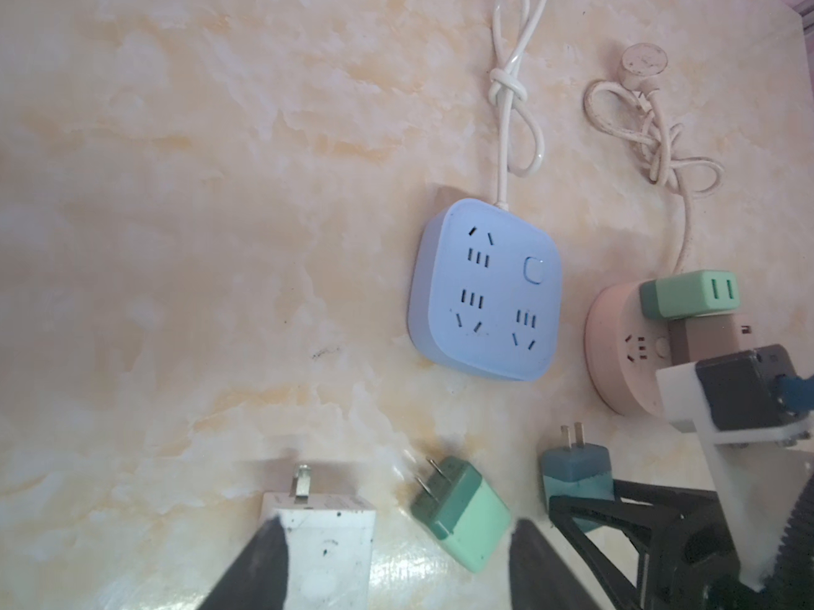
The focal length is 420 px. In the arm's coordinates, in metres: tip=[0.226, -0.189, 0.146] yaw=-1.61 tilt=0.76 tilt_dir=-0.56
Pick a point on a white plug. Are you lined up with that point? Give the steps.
White plug: pixel (325, 566)
Where the gripper would land if it went straight down: (275, 455)
Gap right in the picture ≈ 0.019 m
Gap up in the picture ≈ -0.043 m
Picture right, in the arm's axes = (cos(yaw), sin(yaw)) = (cos(-1.61), sin(-1.61)) = (-0.039, -0.999)
Picture up, in the arm's axes = (-sin(yaw), cos(yaw)) = (0.999, -0.039)
Move = gap right × picture right + gap up × picture up = 0.019 × (-0.039, -0.999) + (-0.043) × (0.999, -0.039) = (-0.044, -0.017) m
New position = tip + move = (0.226, -0.189) + (-0.044, -0.017) = (0.182, -0.206) m
Distance to move = √((-0.044)² + (-0.017)²) = 0.047 m
Lined up (within 0.02 m)? 0.047 ≥ 0.02, so no
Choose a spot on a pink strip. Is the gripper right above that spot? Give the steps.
Pink strip: pixel (620, 348)
Where the gripper would land if it went straight down: (275, 455)
Gap right in the picture ≈ 0.234 m
Gap up in the picture ≈ 0.057 m
Picture right, in the arm's axes = (cos(yaw), sin(yaw)) = (cos(-1.61), sin(-1.61)) = (-0.039, -0.999)
Picture up, in the arm's axes = (-sin(yaw), cos(yaw)) = (0.999, -0.039)
Move = gap right × picture right + gap up × picture up = 0.234 × (-0.039, -0.999) + 0.057 × (0.999, -0.039) = (0.048, -0.236) m
New position = tip + move = (0.226, -0.189) + (0.048, -0.236) = (0.274, -0.425) m
Distance to move = √(0.048² + (-0.236)²) = 0.241 m
Lined up (within 0.02 m)? 0.241 ≥ 0.02, so no
